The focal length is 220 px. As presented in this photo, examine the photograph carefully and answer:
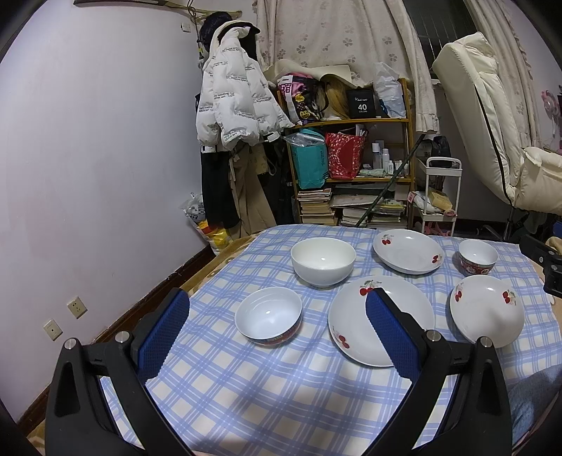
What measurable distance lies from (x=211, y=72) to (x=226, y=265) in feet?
3.014

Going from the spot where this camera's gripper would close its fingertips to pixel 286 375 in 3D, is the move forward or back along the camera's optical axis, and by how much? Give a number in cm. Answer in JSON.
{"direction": "forward", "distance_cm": 14.0}

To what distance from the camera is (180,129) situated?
1136 mm

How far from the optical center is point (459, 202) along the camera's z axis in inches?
43.12

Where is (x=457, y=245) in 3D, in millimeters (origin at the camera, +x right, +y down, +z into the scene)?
(494, 46, 443)

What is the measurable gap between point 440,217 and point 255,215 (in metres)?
1.037

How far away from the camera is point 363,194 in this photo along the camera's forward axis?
118.7cm

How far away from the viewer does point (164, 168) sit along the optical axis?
1.088 m

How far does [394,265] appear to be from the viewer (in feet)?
1.342

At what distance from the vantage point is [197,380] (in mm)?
265

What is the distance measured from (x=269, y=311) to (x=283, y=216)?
1.006 meters

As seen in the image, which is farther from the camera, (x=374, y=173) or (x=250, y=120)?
(x=374, y=173)

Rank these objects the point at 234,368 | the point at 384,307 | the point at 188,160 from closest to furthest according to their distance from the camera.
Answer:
the point at 384,307 → the point at 234,368 → the point at 188,160

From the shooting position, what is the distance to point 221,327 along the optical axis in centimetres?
37.3

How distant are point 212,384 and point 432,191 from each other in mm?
1151

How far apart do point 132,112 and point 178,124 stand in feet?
1.047

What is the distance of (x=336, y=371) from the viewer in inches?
10.23

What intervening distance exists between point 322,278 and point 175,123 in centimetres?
123.0

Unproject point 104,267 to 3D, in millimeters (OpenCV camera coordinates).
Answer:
(-869, 194, 813)

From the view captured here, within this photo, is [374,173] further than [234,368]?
Yes

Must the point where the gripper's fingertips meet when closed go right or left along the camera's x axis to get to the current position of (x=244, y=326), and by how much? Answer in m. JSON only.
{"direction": "left", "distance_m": 0.056}

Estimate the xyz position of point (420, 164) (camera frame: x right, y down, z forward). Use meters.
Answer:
(0.707, -0.317, 0.870)

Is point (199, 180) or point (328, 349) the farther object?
point (199, 180)

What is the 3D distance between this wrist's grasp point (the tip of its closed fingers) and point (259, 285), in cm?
35.0

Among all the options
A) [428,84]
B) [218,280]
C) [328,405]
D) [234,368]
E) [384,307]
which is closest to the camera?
[384,307]

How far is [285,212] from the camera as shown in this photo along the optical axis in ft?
4.424

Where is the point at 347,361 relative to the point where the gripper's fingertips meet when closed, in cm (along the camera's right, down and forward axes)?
(10.6, 16.7, 14.0)
